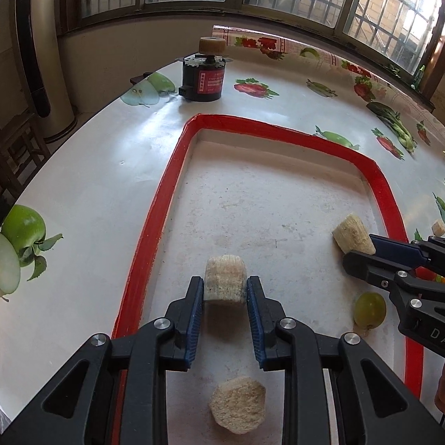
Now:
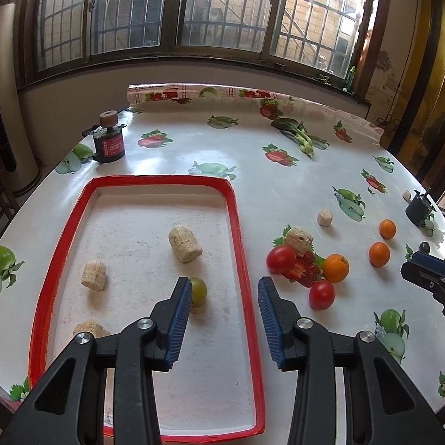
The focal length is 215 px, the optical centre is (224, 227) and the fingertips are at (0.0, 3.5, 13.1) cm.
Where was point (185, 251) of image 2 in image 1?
[367, 252]
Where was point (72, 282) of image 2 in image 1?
[170, 288]
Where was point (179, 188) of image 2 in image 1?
[318, 156]
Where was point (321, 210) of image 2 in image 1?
[437, 220]
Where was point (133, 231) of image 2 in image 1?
[272, 206]
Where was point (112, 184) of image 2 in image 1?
[226, 128]
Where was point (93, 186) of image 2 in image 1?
[196, 126]
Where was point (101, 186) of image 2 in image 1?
[206, 128]
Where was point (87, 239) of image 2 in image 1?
[190, 208]
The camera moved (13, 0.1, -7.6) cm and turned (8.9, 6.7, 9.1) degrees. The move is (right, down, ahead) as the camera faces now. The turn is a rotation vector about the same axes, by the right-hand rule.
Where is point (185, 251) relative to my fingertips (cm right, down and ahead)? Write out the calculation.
Match in image 1: (367, 252)
Lens distortion: too large to triangulate
Estimated depth ≈ 21.6 cm
Right of the camera = (x - centre x) × depth / focal length = (185 - 224) × 21.6 / 215 = -3.9 cm
Down from the camera = (y - centre y) × depth / focal length = (251 - 227) × 21.6 / 215 = 2.4 cm
Offset = (right, down, depth) - fingertips = (-3.9, 2.4, 21.6) - (0.0, 3.5, 13.1) = (-3.9, -1.1, 8.5) cm
Would closing now pinch that exact spot? no
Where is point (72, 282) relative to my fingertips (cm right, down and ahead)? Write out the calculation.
Match in image 1: (170, 288)
Lens distortion: too large to triangulate
Estimated depth ≈ 19.2 cm
Right of the camera ≈ -17.0 cm
Down from the camera ≈ 6.2 cm
Offset = (right, down, depth) - fingertips = (-17.0, 6.2, 19.2) - (0.0, 3.5, 13.1) = (-17.0, 2.7, 6.1) cm
Would closing now pinch that exact spot? no
